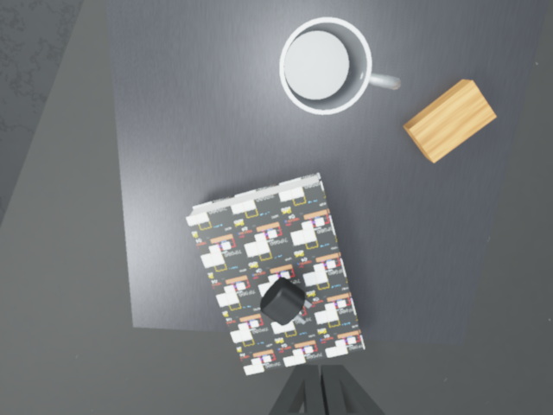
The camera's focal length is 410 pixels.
The charger @ (284, 302) is at a depth of 0.427 m.
To grasp the mug @ (328, 67), the jaws have to slide right.
Moving straight along its axis, the tool tip reaches the level of the book @ (271, 251) after 0.334 m.
Seen from the hand camera, aiming at the block @ (449, 120) calls for a shift up.
